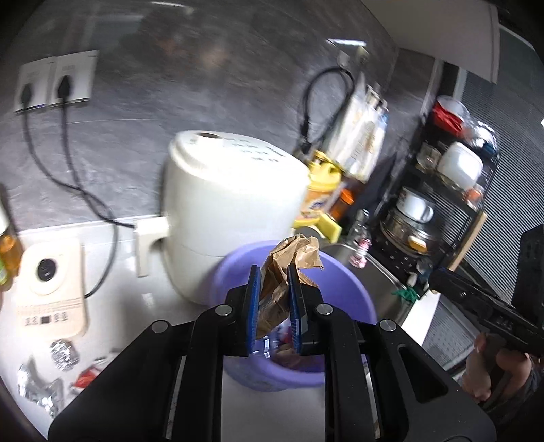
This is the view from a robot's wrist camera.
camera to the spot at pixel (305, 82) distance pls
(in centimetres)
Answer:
~43.6 centimetres
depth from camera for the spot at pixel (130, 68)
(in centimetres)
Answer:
~22.0 centimetres
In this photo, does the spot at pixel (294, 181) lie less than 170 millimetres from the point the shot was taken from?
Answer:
no
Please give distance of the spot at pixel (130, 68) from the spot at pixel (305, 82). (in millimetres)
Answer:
~397 millimetres
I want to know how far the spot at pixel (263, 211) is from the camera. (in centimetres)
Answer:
~26.3 centimetres
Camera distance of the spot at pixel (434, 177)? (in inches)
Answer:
~20.5 inches
